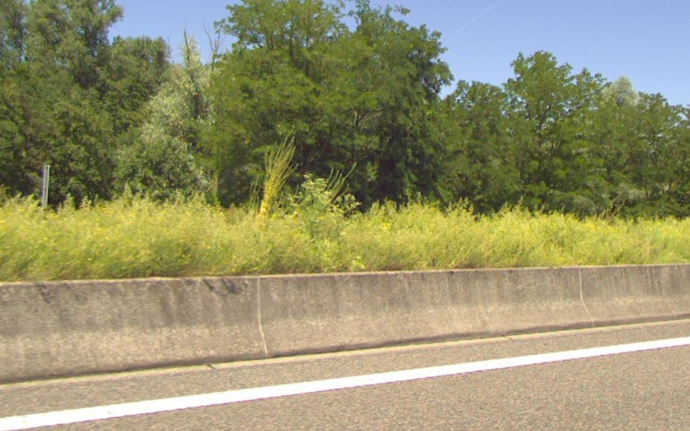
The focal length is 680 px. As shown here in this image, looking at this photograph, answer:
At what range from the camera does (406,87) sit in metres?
35.4

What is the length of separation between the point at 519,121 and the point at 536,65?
5072 mm

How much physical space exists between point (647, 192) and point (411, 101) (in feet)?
90.0

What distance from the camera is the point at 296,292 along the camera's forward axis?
7518mm

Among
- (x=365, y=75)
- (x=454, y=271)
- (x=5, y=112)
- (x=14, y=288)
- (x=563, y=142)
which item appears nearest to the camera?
(x=14, y=288)

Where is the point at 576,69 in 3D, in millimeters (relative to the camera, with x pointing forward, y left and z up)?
(45981, -15305, 9345)

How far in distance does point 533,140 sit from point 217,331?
3803 cm

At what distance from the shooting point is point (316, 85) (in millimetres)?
33933

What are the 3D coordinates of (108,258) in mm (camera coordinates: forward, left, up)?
(6563, 2301, -403)

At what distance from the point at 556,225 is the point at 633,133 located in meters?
48.6

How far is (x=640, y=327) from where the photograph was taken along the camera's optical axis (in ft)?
19.0

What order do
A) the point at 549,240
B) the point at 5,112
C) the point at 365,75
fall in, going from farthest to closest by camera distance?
1. the point at 5,112
2. the point at 365,75
3. the point at 549,240

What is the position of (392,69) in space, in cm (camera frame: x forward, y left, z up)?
(3465, -237, 711)

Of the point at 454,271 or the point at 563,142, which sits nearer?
the point at 454,271

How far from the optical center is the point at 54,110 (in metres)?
55.2

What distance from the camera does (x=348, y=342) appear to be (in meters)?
7.61

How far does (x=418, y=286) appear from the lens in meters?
8.45

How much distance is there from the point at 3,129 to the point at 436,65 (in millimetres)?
29526

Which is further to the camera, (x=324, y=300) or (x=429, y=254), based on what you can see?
(x=429, y=254)

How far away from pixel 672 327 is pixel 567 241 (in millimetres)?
5671

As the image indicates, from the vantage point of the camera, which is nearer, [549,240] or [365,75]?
[549,240]

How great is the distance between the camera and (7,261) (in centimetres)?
622

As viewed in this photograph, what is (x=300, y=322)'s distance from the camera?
7486 millimetres
